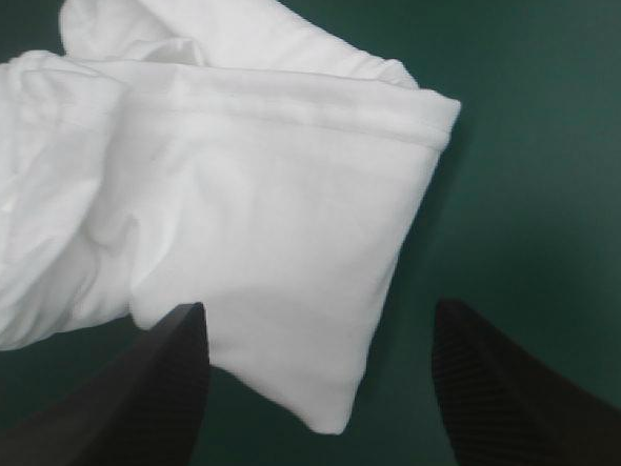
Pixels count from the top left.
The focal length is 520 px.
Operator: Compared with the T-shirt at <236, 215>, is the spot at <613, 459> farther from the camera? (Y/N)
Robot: N.
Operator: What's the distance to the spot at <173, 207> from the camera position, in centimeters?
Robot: 24.3 cm.
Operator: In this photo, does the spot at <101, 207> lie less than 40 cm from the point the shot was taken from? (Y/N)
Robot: Y.
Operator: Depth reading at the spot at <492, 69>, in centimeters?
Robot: 20.5 cm.
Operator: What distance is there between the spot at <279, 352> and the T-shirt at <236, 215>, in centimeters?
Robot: 6.3 cm.
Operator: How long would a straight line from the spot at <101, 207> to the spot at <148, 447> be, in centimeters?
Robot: 16.4 cm.
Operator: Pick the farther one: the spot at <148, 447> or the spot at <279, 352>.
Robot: The spot at <279, 352>.
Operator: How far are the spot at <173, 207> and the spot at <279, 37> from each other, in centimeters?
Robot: 9.4 cm.
